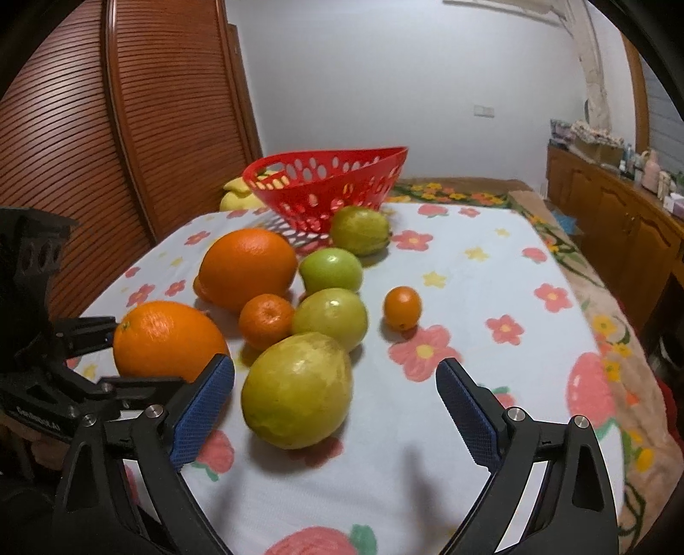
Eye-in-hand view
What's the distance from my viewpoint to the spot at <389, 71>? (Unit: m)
1.493
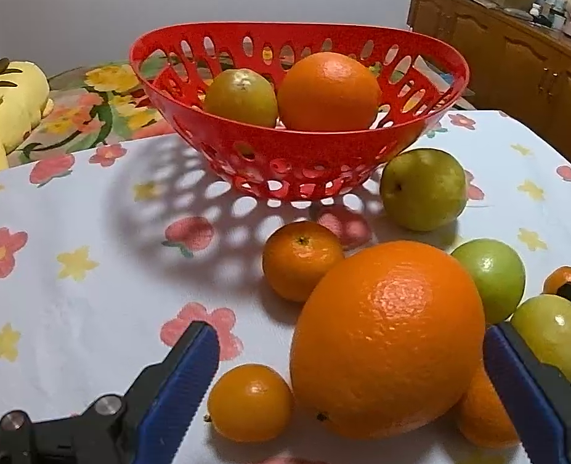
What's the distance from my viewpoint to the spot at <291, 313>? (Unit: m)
0.209
